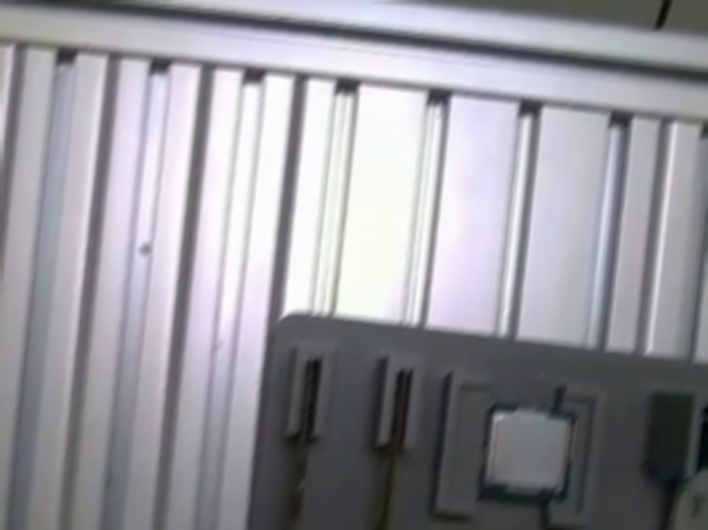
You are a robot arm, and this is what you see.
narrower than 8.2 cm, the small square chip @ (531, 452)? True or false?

true

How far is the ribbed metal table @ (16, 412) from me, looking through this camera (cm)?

The distance between the camera and the ribbed metal table @ (16, 412) comes out to 37.3 cm.

